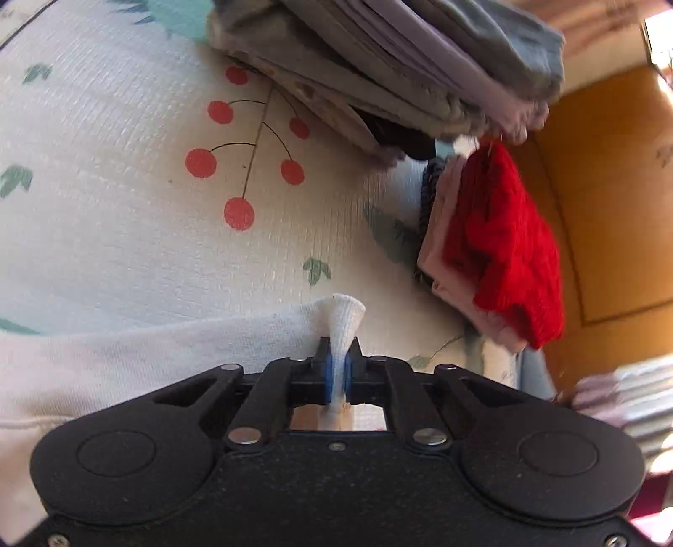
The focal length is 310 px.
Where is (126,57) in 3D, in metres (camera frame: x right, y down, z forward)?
(-0.160, -0.161, 0.154)

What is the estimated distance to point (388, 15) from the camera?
0.575 feet

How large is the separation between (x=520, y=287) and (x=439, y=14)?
10.89 inches

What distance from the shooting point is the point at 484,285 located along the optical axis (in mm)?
287

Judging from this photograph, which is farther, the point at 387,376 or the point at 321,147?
the point at 321,147

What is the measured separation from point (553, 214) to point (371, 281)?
1.325 metres

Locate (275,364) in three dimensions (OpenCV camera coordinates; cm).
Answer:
(-2.1, 3.1, 9.8)

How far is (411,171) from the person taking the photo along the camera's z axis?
0.426 m

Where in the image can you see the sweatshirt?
[340, 319]

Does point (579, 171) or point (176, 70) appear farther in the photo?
point (579, 171)

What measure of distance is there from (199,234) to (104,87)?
131 mm

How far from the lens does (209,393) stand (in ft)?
0.244

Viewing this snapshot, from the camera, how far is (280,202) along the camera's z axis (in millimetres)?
230

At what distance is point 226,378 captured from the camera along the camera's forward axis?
8.5 cm

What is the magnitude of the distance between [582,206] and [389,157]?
1254 millimetres

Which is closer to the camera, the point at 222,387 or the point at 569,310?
the point at 222,387

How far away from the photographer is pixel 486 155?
1.038ft

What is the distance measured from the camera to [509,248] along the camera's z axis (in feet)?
0.846
